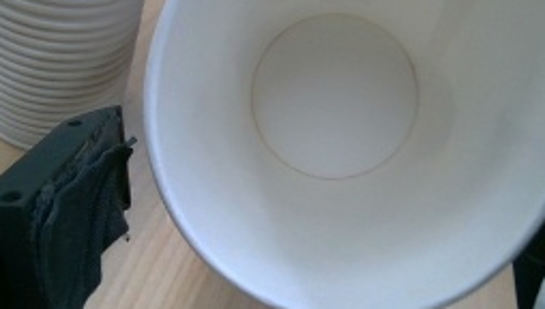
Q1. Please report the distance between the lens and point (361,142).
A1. 13.7cm

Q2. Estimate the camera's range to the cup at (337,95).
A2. 13.6cm

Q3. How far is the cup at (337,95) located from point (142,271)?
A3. 13.1cm

